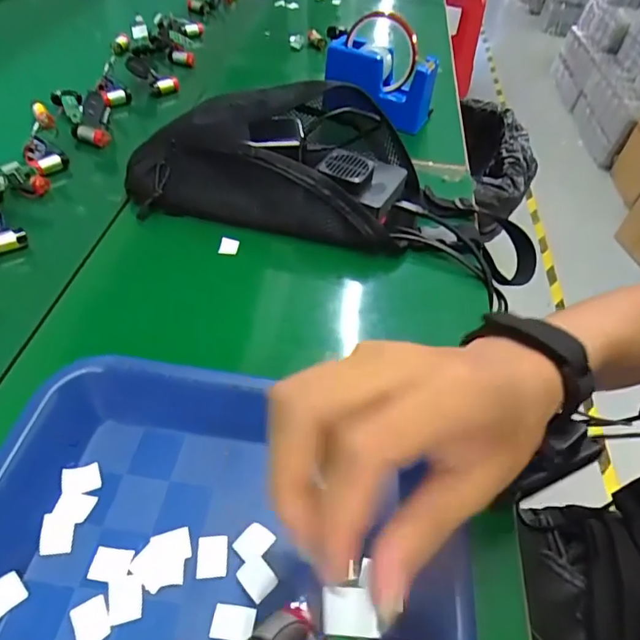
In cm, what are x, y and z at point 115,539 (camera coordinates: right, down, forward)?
(-11.2, 12.0, 26.7)

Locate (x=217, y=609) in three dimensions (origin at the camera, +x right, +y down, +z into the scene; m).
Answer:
(-0.052, 0.146, 0.247)

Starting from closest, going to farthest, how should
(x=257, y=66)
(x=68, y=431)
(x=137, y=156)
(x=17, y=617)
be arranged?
(x=17, y=617)
(x=68, y=431)
(x=137, y=156)
(x=257, y=66)

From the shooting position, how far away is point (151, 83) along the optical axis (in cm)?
62.7

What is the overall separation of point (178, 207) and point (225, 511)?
0.294 m

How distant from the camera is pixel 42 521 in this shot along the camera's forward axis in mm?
267

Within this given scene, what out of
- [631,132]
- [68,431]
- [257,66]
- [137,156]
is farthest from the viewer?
[631,132]

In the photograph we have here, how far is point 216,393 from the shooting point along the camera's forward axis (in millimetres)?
308

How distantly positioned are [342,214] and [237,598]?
0.991ft

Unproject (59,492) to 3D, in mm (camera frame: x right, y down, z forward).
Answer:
(-148, 98, 278)

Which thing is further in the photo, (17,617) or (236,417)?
(236,417)

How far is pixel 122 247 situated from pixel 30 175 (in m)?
0.100

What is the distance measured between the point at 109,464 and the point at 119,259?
9.64 inches

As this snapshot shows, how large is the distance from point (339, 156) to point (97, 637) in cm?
38.6

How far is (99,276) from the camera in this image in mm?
489

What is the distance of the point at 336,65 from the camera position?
60.8cm

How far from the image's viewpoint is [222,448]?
30.7 cm

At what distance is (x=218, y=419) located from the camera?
31.1 cm

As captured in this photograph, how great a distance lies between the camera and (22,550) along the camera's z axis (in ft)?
0.834

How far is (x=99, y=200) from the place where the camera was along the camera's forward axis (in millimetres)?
475

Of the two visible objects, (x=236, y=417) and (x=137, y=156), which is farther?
(x=137, y=156)

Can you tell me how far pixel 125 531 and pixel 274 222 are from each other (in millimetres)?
282

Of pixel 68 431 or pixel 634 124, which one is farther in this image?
pixel 634 124
